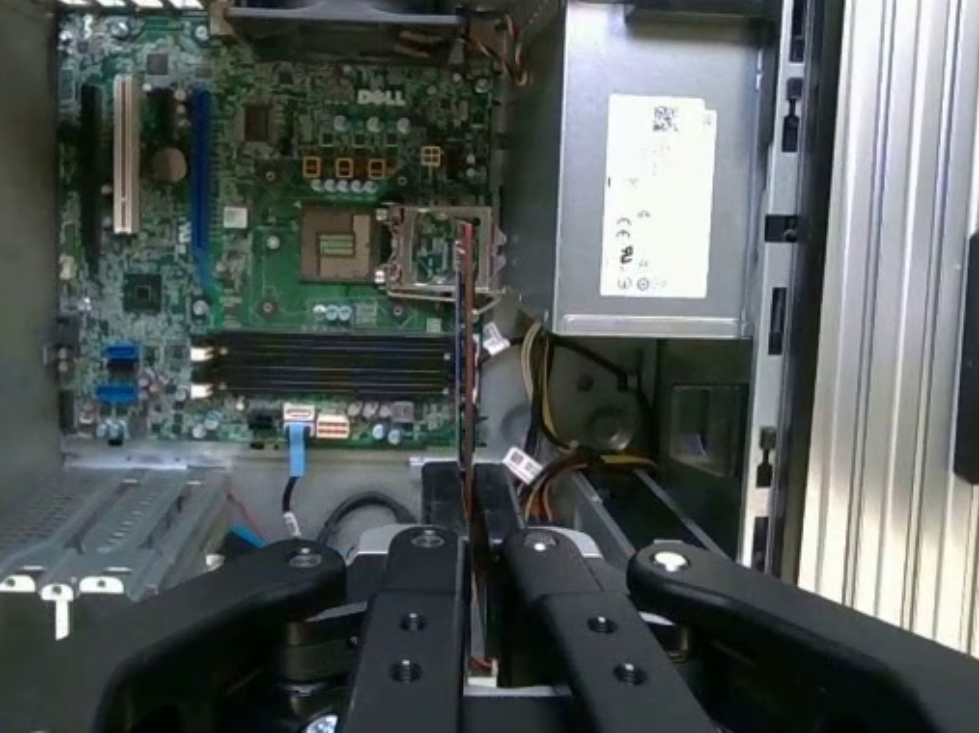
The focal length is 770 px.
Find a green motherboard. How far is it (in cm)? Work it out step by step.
Position in the image: (261, 211)
Edge pixels: (60, 226), (496, 236)
Span in the image = √((496 - 60)² + (236 - 226)²) = 436 px
True span ≈ 24.7 cm
Depth = focal length × true span / span in the image = 770 × 24.7 / 436 = 43.6 cm
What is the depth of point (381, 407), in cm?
43.9
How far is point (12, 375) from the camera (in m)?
0.38
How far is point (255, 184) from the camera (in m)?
0.43
